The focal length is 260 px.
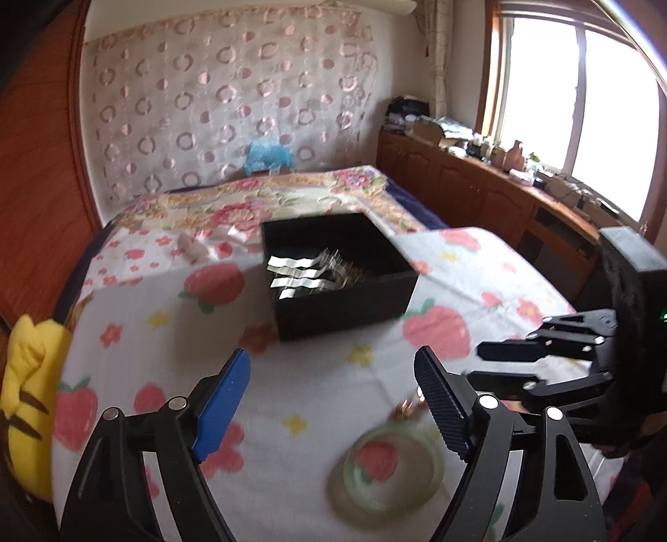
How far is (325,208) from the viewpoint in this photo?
107.1cm

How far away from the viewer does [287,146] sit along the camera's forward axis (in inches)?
72.19

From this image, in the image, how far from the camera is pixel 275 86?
1466 millimetres

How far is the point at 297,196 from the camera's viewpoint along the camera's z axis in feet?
3.778

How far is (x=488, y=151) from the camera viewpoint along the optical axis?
4.584 ft

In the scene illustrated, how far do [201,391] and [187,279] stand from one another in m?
0.240

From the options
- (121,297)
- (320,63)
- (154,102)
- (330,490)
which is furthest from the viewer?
(320,63)

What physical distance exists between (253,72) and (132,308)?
6.382ft

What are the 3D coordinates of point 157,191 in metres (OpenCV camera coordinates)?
(-1.387, -0.727, 1.582)

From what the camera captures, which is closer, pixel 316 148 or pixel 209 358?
pixel 209 358

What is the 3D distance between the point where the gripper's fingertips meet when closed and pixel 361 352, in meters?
0.098

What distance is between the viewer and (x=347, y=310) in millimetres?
219

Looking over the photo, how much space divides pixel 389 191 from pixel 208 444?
1369 mm

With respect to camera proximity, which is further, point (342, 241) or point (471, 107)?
point (471, 107)

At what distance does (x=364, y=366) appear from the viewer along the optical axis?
0.210m

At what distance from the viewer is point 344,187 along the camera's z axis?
127.7 centimetres

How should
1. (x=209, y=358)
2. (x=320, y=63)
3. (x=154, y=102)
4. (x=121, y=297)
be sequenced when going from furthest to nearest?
(x=320, y=63), (x=154, y=102), (x=121, y=297), (x=209, y=358)

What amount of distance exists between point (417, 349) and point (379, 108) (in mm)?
2282

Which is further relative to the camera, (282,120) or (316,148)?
(316,148)

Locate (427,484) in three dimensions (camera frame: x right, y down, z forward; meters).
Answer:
(0.067, 0.143, 0.131)

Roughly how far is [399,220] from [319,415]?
3.215 feet

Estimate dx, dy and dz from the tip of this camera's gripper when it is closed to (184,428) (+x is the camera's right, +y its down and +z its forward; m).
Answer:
(-0.047, 0.011, -0.069)

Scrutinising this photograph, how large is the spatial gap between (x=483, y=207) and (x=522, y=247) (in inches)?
13.05

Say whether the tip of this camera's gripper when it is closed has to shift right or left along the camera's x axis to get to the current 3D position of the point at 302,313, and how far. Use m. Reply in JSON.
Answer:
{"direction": "left", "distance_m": 0.024}

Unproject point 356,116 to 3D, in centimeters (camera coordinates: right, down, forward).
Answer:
(19.3, -140.0, 181.0)

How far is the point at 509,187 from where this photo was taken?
1074 millimetres

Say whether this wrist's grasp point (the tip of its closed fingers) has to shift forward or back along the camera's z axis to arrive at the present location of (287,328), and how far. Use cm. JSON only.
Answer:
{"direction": "forward", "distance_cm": 8.0}
